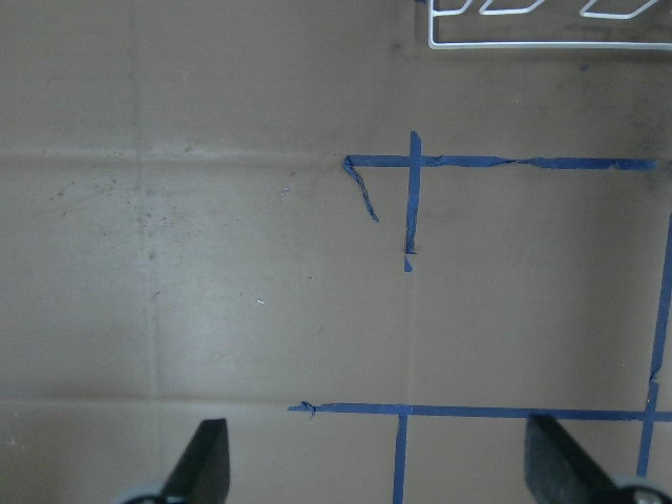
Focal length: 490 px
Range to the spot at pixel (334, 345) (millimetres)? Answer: Approximately 473 millimetres
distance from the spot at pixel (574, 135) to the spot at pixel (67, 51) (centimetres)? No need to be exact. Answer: Approximately 46 centimetres
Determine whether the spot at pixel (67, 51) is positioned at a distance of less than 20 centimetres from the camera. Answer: Nope
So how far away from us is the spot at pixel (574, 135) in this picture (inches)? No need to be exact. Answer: Approximately 17 inches
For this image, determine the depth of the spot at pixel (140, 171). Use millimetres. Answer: Approximately 452 millimetres
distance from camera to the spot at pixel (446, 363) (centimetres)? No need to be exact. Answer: Approximately 47 centimetres
